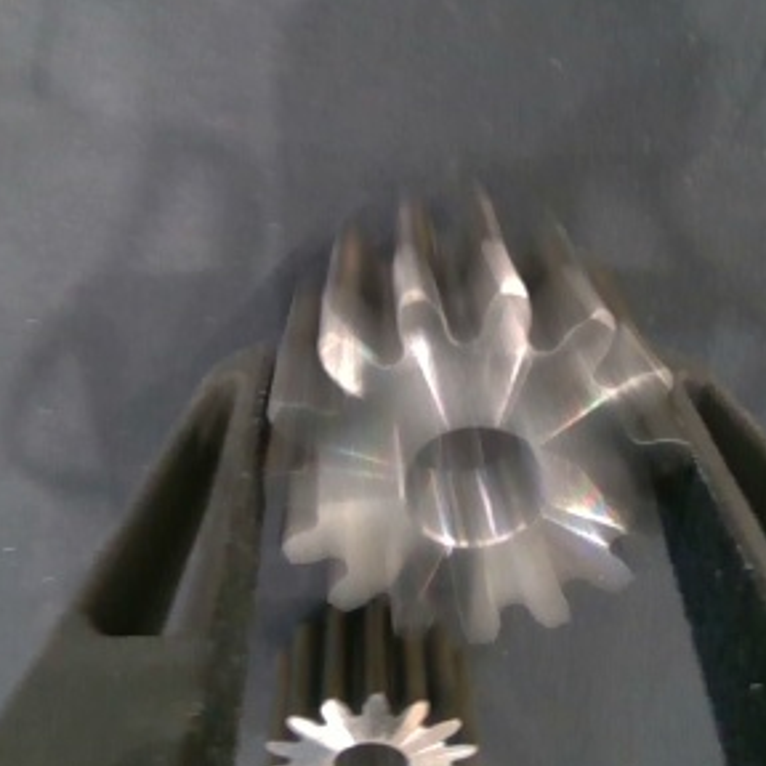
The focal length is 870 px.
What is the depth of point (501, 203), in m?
0.136
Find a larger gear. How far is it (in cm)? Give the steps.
Position in the image: (458, 450)
Edge pixels: (420, 623), (501, 240)
Size in the image = sqrt((501 - 420)**2 + (623 - 240)**2) = 391 px
Actual size ~ 5.1 cm
Distance from the camera = focal length * actual size / size in the image = 870 * 5.1 / 391 = 11.3 cm
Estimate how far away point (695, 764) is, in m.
0.208
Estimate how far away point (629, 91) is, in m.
0.127
